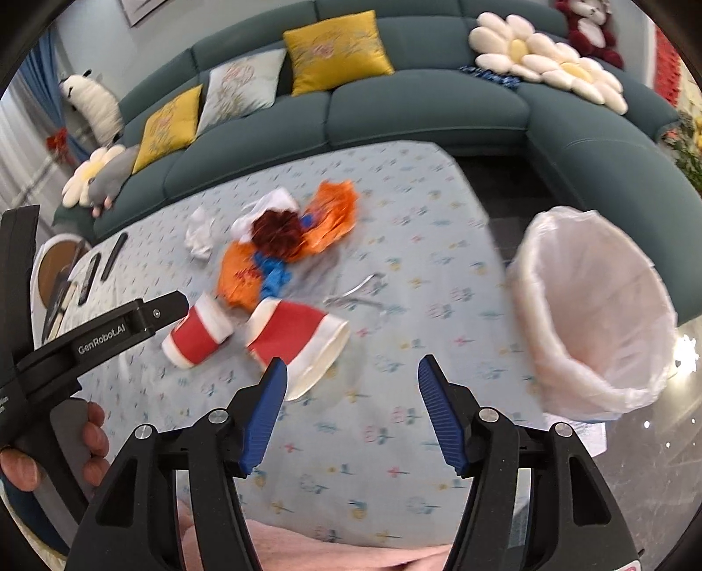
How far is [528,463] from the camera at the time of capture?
0.200 feet

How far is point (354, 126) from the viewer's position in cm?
71.9

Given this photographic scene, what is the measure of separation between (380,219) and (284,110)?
804 mm

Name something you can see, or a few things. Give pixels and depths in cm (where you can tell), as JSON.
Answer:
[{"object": "dark green curved sofa", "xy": [395, 110], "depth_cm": 69.0}, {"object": "white plastic bag", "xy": [592, 311]}]

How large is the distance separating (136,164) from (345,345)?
1499 mm

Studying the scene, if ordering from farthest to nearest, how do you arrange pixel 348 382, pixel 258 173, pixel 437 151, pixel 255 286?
pixel 258 173
pixel 437 151
pixel 255 286
pixel 348 382

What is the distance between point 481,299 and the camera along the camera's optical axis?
25.7cm

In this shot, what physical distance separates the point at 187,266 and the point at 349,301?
0.29 m

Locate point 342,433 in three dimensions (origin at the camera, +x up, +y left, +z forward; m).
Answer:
(-0.121, 0.009, 0.220)

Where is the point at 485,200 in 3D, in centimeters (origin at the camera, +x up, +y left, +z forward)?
(36.7, -50.7, 91.3)

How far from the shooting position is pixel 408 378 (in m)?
0.23

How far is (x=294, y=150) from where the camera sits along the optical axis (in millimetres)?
777

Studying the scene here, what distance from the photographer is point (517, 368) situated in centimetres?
21.3

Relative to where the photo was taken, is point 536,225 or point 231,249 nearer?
point 536,225

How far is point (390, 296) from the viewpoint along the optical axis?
0.928ft

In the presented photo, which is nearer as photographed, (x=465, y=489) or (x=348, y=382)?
(x=465, y=489)

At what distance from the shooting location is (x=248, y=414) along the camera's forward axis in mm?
78

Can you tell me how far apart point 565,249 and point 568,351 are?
18.8 centimetres
